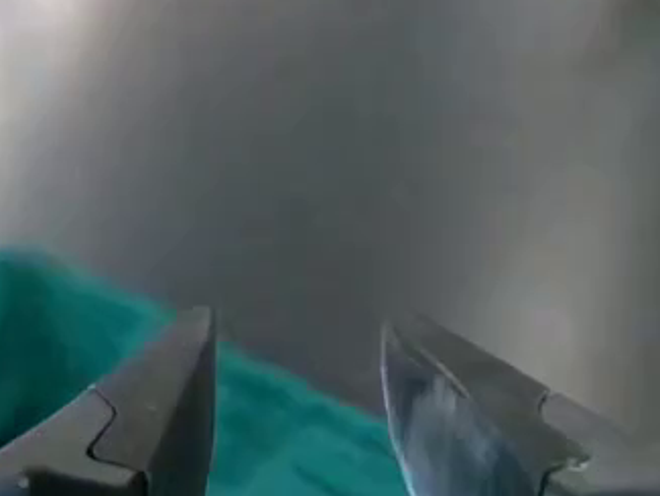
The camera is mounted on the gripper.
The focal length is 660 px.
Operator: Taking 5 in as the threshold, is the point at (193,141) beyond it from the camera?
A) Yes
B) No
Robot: A
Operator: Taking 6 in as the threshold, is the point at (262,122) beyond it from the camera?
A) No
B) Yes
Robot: B
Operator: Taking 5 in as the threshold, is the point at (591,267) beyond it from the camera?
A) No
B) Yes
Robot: B
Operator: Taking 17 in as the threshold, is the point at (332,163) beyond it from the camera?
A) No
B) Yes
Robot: A
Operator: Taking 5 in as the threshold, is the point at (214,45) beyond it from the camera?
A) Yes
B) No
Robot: A
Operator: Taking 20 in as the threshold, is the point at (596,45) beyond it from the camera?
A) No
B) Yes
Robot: A
